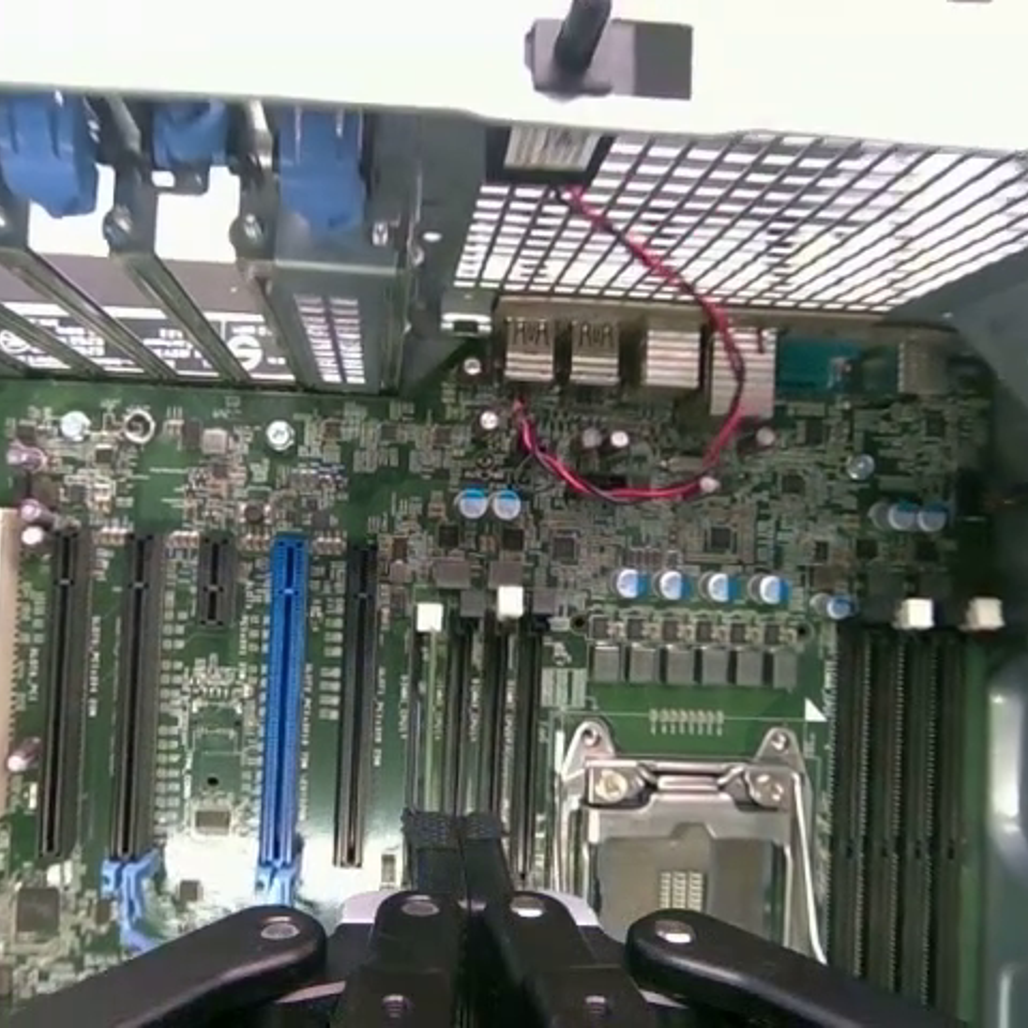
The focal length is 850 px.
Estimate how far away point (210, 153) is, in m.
0.129
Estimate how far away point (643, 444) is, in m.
0.247
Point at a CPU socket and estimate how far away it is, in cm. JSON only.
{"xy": [694, 823], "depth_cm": 24.1}
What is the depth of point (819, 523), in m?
0.249
